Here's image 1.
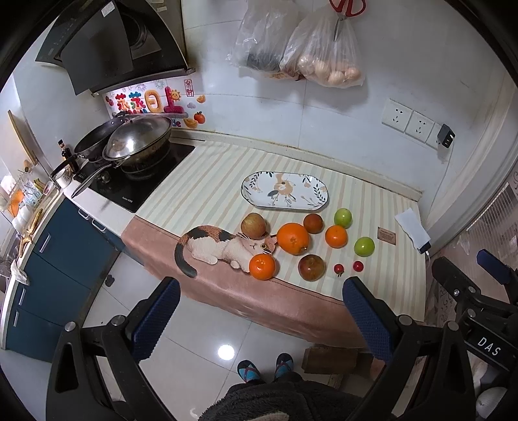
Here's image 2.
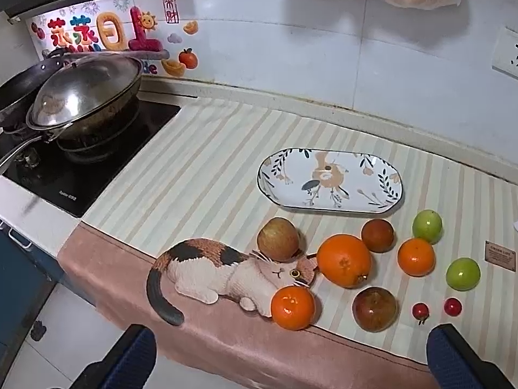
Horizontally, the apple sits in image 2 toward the right.
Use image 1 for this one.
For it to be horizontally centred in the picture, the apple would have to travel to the left.
